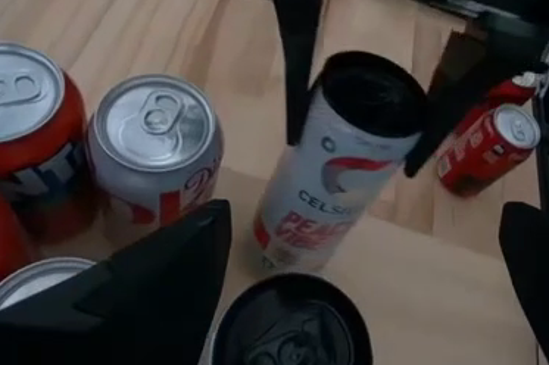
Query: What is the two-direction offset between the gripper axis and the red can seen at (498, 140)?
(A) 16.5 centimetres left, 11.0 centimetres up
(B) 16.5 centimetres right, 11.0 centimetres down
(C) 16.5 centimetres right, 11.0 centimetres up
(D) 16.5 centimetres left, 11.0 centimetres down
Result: (B)
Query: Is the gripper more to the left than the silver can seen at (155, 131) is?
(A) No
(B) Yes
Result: (A)
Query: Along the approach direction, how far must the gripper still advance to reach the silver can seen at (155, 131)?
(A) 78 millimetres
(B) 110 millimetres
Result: (B)
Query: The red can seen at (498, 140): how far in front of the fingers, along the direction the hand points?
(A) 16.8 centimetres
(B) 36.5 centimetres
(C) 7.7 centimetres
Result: (B)
